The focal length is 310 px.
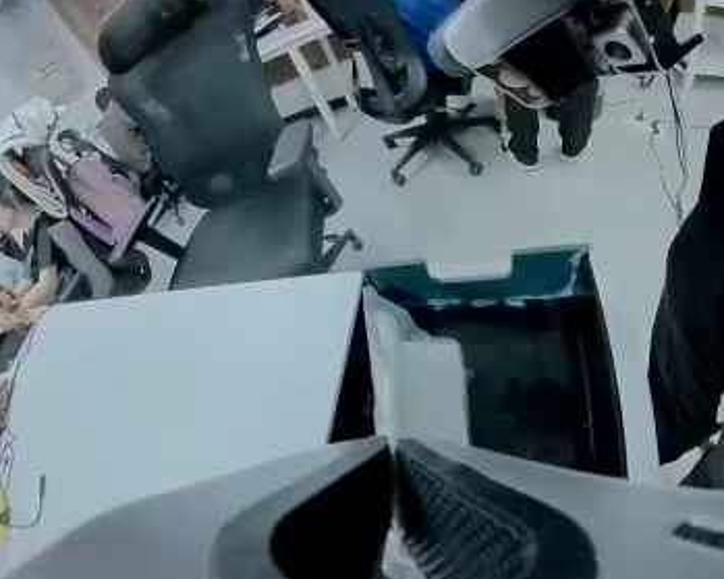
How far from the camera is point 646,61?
11.7cm

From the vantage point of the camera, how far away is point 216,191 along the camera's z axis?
1.00m

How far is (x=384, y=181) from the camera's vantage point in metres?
1.66

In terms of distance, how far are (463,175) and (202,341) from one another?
1483 mm

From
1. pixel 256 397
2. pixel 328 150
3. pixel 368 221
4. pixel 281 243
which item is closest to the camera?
pixel 256 397

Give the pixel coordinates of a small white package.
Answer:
[415,366]

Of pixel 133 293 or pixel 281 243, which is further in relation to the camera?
pixel 133 293

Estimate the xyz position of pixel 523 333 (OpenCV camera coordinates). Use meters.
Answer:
(0.099, 0.027, 0.176)

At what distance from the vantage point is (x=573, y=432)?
0.450 feet

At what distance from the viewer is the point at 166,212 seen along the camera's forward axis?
2.60 m

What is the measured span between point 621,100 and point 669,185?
780 millimetres

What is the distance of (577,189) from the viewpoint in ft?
3.88

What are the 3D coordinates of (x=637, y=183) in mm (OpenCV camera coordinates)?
(1240, -492, 1076)

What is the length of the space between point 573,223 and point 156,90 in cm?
155.2

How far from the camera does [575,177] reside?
1.22 meters

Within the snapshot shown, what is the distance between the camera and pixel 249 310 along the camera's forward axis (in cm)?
28.9

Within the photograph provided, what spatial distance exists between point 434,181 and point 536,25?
150.7 centimetres

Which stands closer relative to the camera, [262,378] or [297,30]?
[262,378]
